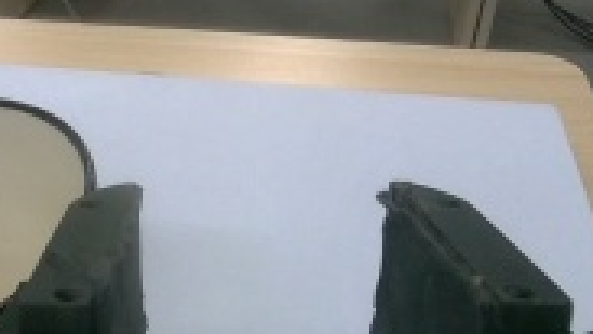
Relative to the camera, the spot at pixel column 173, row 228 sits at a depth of 0.28m.
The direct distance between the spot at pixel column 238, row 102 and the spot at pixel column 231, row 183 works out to 0.06m.
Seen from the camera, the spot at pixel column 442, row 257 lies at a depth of 0.08m.
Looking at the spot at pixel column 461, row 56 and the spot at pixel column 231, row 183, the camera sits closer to the spot at pixel column 231, row 183.
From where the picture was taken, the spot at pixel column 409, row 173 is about 0.32m away.
